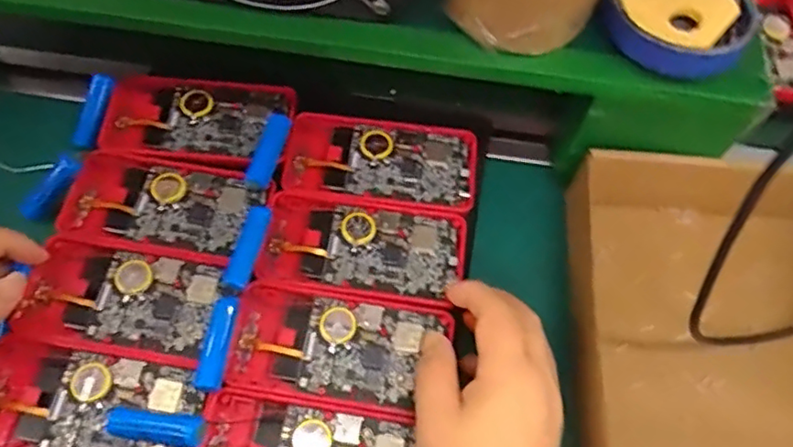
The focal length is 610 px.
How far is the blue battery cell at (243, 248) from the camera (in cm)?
36.2
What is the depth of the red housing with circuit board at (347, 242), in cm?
37.2
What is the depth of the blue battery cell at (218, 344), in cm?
33.7
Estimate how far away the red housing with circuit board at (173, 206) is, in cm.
37.8
